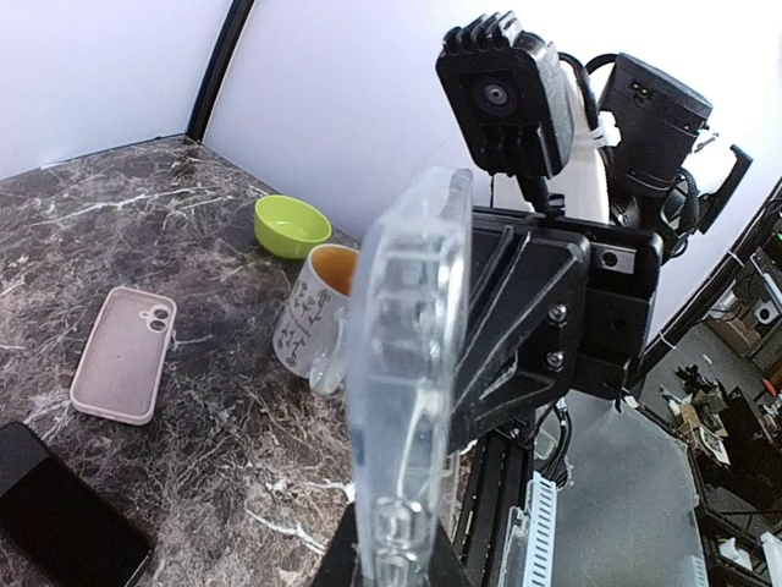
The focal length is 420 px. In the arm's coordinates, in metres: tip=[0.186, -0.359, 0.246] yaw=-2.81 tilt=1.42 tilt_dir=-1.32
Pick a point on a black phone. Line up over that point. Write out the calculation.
Black phone: pixel (75, 537)
Going straight down, the gripper lands: below the picture
Offset right in the picture ≈ -0.121 m
Offset up in the picture ≈ 0.026 m
Picture right, in the arm's axes = (cos(yaw), sin(yaw)) = (cos(-2.81), sin(-2.81)) = (-0.946, -0.326)
Picture up, in the arm's axes = (-sin(yaw), cos(yaw)) = (0.326, -0.946)
Move = offset right × picture right + offset up × picture up = -0.121 × (-0.946, -0.326) + 0.026 × (0.326, -0.946) = (0.123, 0.015) m
Goal = tip + move = (0.186, -0.359) + (0.123, 0.015) = (0.309, -0.344) m
Distance to move = √(0.123² + 0.015²) = 0.124 m
Already lined up (within 0.02 m)? 0.124 ≥ 0.02, so no
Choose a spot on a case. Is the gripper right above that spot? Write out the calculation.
Case: pixel (115, 384)
Going straight down, the gripper lands: below the picture
Offset right in the picture ≈ -0.147 m
Offset up in the picture ≈ 0.165 m
Picture right, in the arm's axes = (cos(yaw), sin(yaw)) = (cos(-2.81), sin(-2.81)) = (-0.946, -0.326)
Picture up, in the arm's axes = (-sin(yaw), cos(yaw)) = (0.326, -0.946)
Move = offset right × picture right + offset up × picture up = -0.147 × (-0.946, -0.326) + 0.165 × (0.326, -0.946) = (0.193, -0.108) m
Goal = tip + move = (0.186, -0.359) + (0.193, -0.108) = (0.379, -0.467) m
Distance to move = √(0.193² + (-0.108)²) = 0.221 m
Lined up (within 0.02 m)? 0.221 ≥ 0.02, so no
